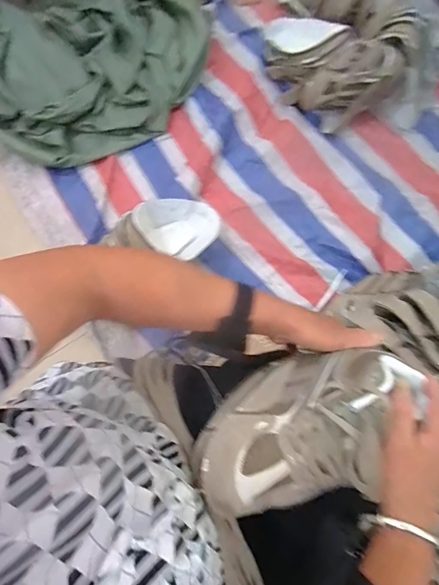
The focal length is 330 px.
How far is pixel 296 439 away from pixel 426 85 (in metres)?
1.025

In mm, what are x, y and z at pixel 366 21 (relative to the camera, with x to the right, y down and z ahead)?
(403, -743, 898)

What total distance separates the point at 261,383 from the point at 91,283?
201mm

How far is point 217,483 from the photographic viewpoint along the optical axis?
30.5cm

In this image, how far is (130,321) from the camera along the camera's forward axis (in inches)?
12.01

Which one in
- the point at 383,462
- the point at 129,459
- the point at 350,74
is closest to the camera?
the point at 129,459

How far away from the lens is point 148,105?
2.900ft

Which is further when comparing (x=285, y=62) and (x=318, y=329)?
(x=285, y=62)

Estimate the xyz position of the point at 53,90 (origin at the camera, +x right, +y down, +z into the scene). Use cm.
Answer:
(-44.1, -53.8, 87.3)

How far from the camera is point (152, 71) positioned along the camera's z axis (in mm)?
896

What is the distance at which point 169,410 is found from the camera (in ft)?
1.262

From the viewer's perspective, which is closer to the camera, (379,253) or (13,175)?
(379,253)

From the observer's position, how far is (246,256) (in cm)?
81.8

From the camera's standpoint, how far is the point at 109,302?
27.7 centimetres

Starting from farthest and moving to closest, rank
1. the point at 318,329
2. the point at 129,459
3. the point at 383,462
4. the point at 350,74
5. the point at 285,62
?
the point at 285,62 > the point at 350,74 > the point at 318,329 > the point at 383,462 > the point at 129,459

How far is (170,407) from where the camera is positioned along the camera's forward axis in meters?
0.387

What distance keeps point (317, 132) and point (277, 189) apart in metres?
0.199

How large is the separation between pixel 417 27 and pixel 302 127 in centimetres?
33.8

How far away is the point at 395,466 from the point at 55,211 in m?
0.929

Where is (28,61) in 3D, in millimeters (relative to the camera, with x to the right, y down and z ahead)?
(-503, -609, 863)

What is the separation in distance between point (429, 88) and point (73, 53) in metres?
0.961

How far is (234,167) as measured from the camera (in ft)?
2.903

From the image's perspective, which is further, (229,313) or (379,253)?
(379,253)
